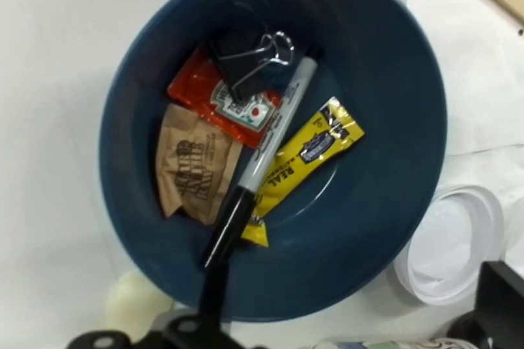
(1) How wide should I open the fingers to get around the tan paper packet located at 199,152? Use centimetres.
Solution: I'd estimate 4.6 cm.
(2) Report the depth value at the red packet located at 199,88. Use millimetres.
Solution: 252 mm, roughly.
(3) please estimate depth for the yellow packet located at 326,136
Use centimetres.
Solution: I'd say 28.4 cm.
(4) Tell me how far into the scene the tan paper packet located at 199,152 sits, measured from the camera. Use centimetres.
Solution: It's about 26.4 cm away.
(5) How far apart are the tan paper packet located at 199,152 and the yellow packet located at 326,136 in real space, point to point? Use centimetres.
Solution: 7.6 cm
